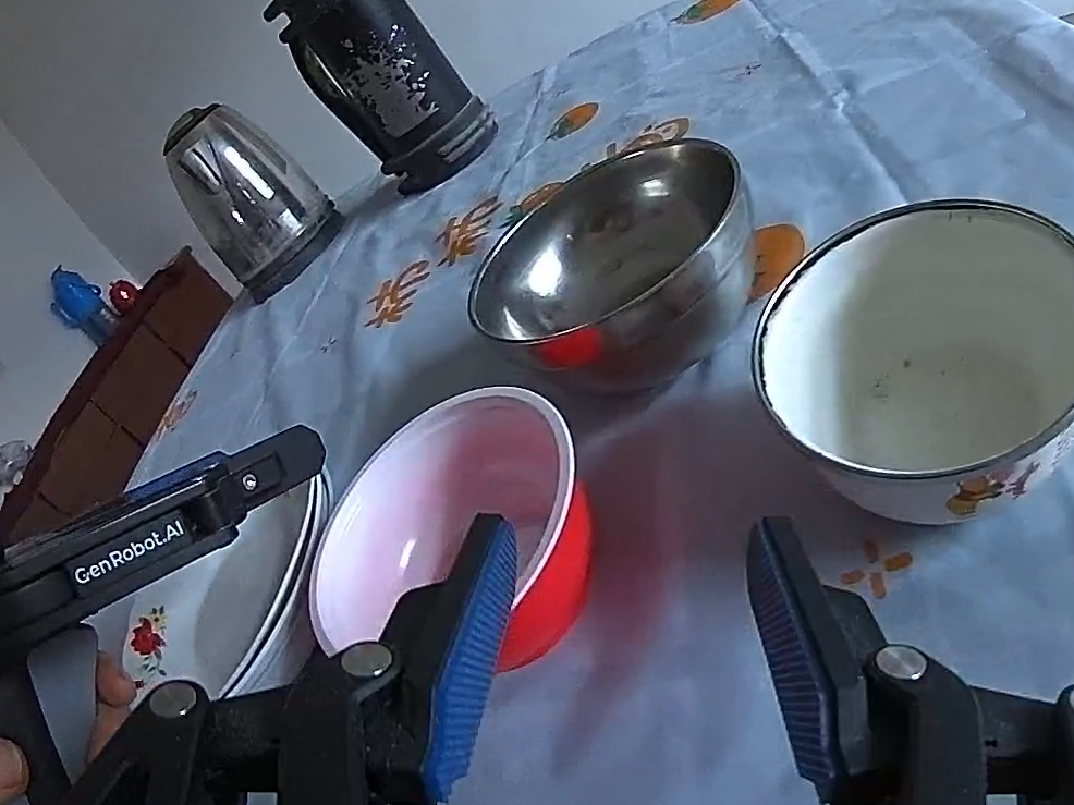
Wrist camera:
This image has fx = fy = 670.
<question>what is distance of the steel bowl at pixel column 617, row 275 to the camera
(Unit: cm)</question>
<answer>30.6</answer>
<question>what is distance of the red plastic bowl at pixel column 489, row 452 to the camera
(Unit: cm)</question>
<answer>25.6</answer>
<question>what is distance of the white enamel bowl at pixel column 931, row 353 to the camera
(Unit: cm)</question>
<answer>22.2</answer>
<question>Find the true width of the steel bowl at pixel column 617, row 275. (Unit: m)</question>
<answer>0.108</answer>
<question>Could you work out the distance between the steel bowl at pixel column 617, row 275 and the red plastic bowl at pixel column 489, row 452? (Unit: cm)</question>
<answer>10.2</answer>
